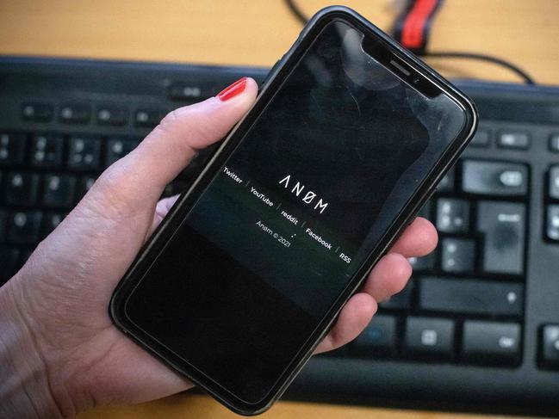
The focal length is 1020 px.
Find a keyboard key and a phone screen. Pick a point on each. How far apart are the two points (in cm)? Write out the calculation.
Keyboard key: pixel (471, 296), depth ≈ 41.6 cm
Phone screen: pixel (293, 215), depth ≈ 39.6 cm
Difference in the image plane ≈ 8.0 cm
Depth difference = 41.6 - 39.6 = 2.0 cm
Straight-line distance = sqrt(difference in the image plane^2 + depth difference^2) = sqrt(8.0^2 + 2.0^2) = 8.2 cm
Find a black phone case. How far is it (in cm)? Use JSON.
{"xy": [219, 161], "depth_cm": 39.8}
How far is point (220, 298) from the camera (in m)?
0.40
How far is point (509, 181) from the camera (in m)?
0.42
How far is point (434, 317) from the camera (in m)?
0.41
